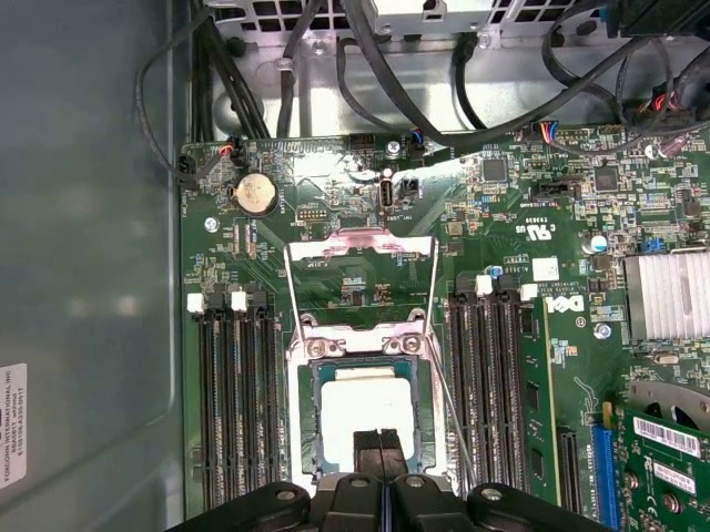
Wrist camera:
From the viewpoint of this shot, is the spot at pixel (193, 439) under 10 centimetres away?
nope
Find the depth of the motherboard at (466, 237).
about 22.5 centimetres
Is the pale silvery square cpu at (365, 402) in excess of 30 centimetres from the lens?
nope
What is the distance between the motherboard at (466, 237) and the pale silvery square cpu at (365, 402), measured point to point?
about 9.6 centimetres
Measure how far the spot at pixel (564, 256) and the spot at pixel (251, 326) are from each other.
about 16.2 centimetres
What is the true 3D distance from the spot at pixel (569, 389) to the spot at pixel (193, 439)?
about 18.8 centimetres
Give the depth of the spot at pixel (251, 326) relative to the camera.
about 21.7 centimetres
